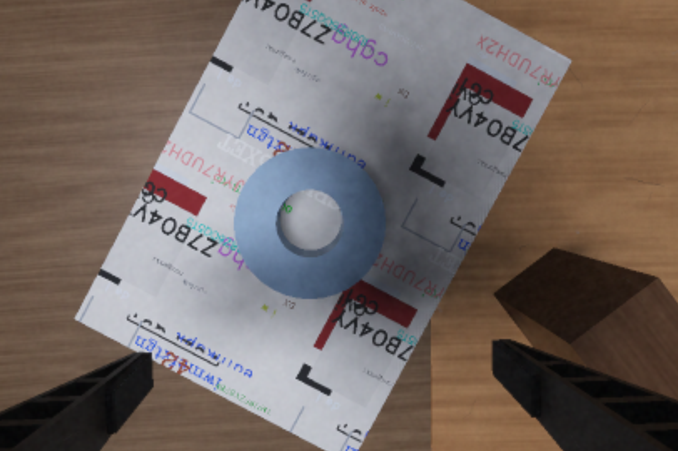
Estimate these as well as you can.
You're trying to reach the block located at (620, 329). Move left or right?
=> right
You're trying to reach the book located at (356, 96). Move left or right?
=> right
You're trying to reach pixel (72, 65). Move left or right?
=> left
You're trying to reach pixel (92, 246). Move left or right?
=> left
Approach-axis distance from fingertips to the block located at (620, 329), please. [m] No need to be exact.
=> 0.03
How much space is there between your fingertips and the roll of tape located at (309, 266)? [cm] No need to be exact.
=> 7
